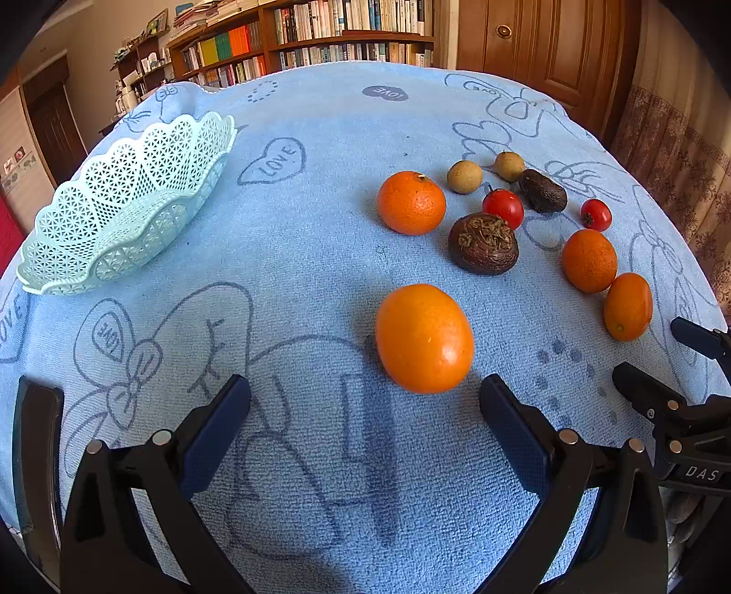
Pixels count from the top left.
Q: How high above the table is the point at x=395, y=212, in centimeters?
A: roughly 1.8 centimeters
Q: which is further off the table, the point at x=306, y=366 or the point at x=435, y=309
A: the point at x=435, y=309
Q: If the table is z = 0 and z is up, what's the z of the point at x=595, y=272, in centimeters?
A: roughly 2.0 centimeters
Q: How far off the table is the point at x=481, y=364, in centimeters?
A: roughly 0.0 centimeters
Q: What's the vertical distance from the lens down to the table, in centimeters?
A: roughly 10.9 centimeters
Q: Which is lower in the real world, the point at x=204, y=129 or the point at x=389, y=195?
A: the point at x=389, y=195
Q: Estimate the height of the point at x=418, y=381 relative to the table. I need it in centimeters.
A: roughly 1.8 centimeters
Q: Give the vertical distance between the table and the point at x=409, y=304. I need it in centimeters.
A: roughly 2.9 centimeters
